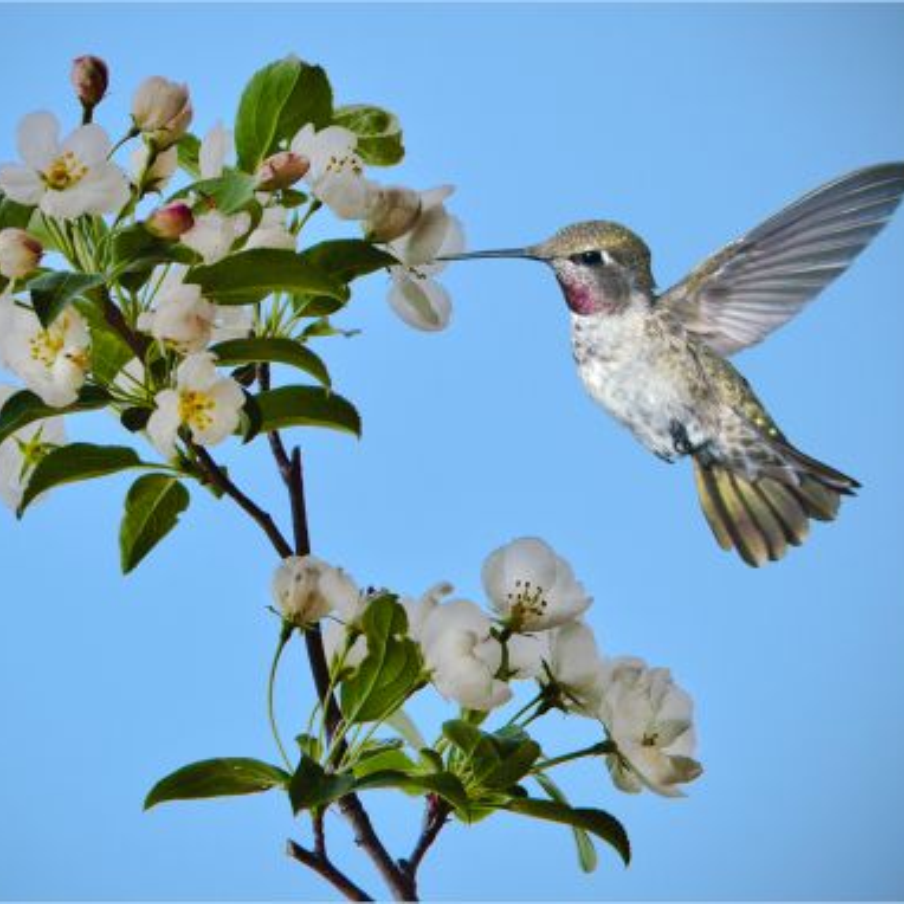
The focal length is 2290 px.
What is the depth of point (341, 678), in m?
0.388
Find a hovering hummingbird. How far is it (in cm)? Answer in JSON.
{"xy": [696, 344], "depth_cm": 53.9}
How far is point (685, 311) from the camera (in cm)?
54.3
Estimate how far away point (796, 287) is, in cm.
53.5
